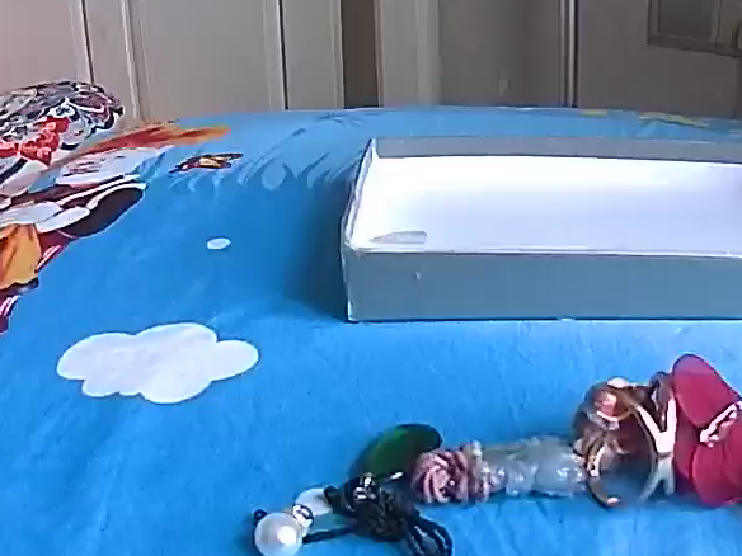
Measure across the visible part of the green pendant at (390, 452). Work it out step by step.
Actual span ~ 3.3 cm
Edge pixels: (351, 473), (436, 430)
Apparent span = sqrt((436 - 351)**2 + (473 - 430)**2) = 95 px
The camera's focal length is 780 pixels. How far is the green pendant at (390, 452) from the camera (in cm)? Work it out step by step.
Distance = focal length * actual span / apparent span = 780 * 3.3 / 95 = 27.1 cm
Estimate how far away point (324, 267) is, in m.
0.385
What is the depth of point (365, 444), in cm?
26.7
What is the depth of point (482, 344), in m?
0.321
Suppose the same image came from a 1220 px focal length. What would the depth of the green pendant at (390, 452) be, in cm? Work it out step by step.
Distance = focal length * actual span / apparent span = 1220 * 3.3 / 95 = 42.4 cm
